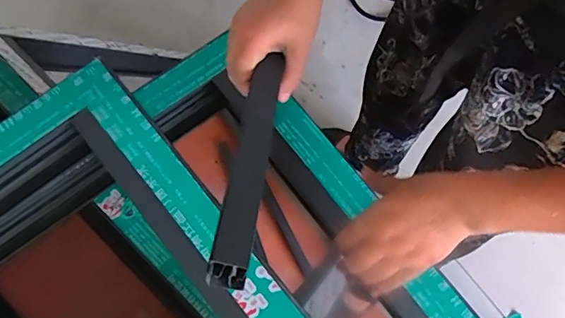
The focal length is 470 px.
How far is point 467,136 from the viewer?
0.570 metres

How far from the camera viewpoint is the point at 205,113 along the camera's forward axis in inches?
25.59

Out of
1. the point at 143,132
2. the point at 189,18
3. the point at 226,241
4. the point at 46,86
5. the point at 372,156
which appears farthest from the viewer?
the point at 189,18

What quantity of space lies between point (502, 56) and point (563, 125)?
9.6 centimetres

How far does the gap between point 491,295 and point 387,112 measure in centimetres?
64.6

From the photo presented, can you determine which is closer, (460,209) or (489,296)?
(460,209)

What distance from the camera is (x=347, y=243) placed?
1.559 feet

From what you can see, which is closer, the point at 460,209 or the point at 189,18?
the point at 460,209

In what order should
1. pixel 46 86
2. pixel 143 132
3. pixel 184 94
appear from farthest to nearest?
pixel 46 86, pixel 184 94, pixel 143 132

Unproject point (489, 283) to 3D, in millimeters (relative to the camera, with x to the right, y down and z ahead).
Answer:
(553, 331, 1259)

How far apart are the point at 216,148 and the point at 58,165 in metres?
0.788

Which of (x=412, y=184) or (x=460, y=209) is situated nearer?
(x=460, y=209)

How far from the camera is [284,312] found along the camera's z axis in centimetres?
45.6

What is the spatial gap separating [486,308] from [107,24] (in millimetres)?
1479

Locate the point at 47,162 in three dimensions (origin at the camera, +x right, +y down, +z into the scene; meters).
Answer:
(-0.276, 0.005, 0.554)

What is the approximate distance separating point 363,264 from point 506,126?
23.3 cm

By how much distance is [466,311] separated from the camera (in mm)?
522

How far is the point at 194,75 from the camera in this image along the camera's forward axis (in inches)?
23.72

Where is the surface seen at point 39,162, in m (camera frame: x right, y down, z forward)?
(-0.281, 0.005, 0.548)

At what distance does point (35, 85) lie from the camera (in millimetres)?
752

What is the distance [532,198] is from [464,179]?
0.056 m

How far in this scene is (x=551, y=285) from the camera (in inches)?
48.79

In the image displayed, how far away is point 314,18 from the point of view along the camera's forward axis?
0.454 metres
